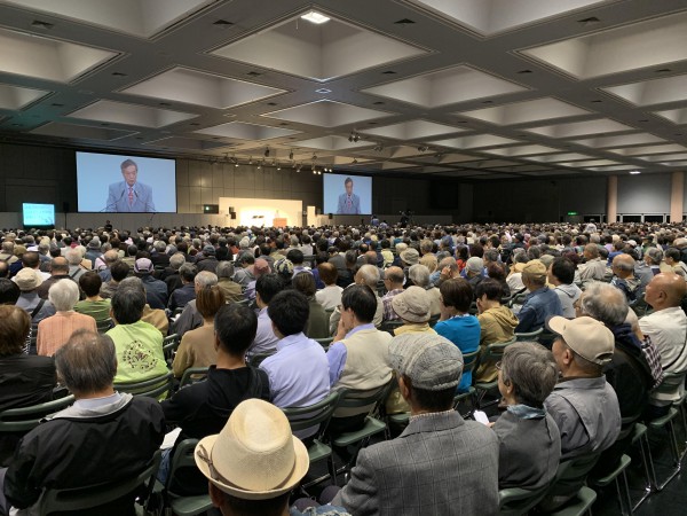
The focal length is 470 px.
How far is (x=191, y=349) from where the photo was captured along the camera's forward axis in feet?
10.4

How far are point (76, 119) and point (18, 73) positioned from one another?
4.69m

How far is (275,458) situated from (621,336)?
2.50m

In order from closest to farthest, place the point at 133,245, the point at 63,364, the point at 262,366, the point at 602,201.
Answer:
the point at 63,364
the point at 262,366
the point at 133,245
the point at 602,201

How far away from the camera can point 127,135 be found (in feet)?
51.3

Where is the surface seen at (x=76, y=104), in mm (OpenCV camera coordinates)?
(-6473, -3701, 11430)

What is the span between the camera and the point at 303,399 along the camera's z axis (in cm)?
261

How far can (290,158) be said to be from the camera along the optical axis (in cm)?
2103

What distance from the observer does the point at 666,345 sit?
3406mm

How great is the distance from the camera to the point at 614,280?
5.68m

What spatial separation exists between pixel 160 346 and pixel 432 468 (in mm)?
2325

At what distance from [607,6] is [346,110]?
8419mm

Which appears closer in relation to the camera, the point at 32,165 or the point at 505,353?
the point at 505,353

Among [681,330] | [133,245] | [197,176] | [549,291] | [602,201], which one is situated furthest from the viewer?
[602,201]

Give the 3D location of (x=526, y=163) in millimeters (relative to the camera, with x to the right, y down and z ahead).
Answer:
(9284, -4802, 24000)

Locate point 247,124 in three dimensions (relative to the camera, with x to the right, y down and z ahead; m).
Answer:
(-3.09, -4.32, 15.27)

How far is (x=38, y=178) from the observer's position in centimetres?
1800

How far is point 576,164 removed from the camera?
24.8 meters

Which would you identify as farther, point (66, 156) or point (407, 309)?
point (66, 156)

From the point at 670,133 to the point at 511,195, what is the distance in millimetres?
20450

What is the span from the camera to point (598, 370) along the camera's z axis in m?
2.21

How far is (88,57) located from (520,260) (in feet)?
27.6

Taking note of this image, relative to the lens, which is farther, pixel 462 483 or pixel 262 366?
pixel 262 366
